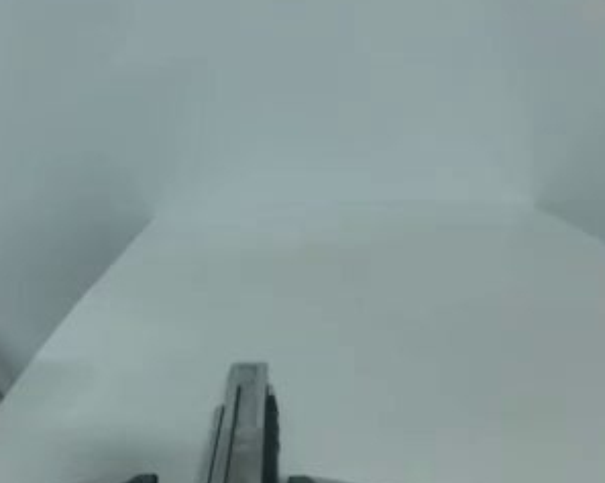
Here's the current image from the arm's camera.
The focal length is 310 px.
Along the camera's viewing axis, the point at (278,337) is 20.8 cm out.
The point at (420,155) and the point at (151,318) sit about 53.2 cm from each other.
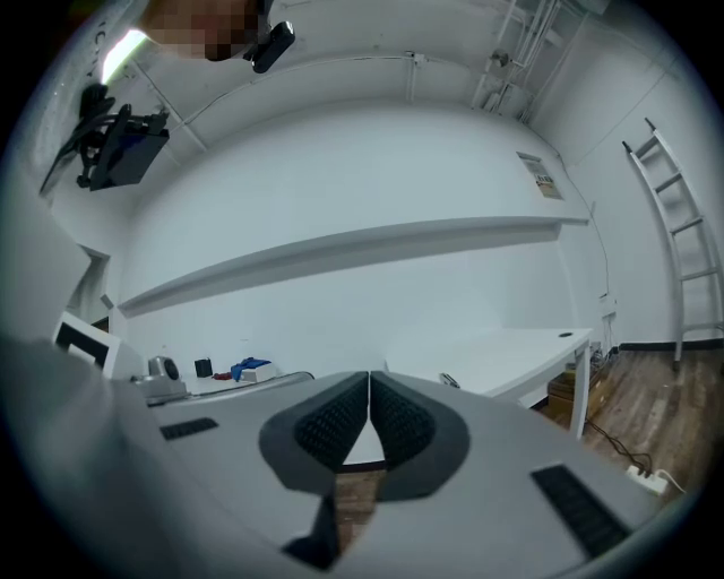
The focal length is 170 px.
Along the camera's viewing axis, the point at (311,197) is 92.3 cm out.
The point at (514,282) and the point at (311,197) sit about 146.0 cm from each other.
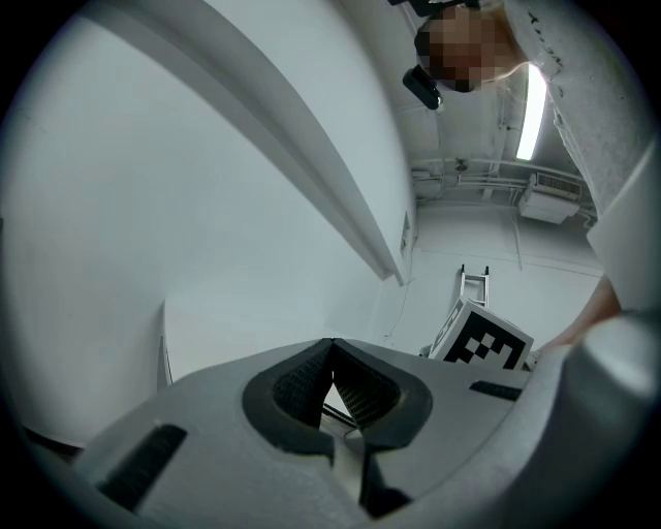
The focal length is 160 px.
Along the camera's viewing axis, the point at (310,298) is 78.9 cm out.
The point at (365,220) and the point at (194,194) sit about 90.1 cm from each other.
